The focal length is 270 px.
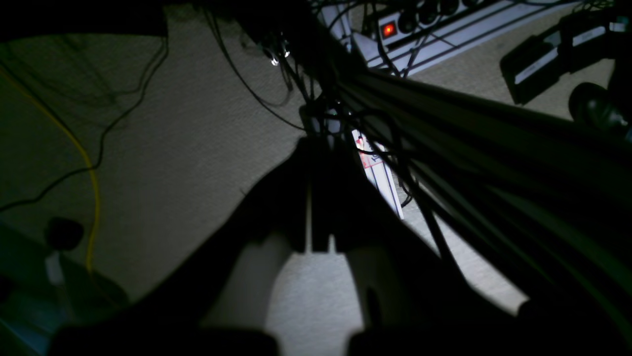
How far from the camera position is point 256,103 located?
1.953 feet

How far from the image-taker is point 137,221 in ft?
2.269

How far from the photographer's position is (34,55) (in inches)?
20.48

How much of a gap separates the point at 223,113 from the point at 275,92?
0.125 m

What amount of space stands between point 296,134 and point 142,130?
344 millimetres

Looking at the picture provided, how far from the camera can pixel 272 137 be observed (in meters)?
0.625

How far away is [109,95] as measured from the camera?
1.863 feet

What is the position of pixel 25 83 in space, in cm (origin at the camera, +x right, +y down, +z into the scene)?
(-61.4, -20.1, 54.2)

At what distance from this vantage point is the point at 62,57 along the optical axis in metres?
0.528

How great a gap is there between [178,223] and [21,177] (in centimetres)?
37.1

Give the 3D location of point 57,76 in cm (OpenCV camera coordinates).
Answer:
(-54.6, -21.4, 54.3)

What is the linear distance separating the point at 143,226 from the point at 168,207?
94mm

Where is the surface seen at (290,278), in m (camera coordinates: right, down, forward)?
(-0.094, 0.295, 0.811)

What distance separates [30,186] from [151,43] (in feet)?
1.558

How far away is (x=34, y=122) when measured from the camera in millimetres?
576

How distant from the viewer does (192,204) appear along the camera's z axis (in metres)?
0.679

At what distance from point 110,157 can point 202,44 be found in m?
0.347

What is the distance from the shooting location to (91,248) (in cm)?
71.6
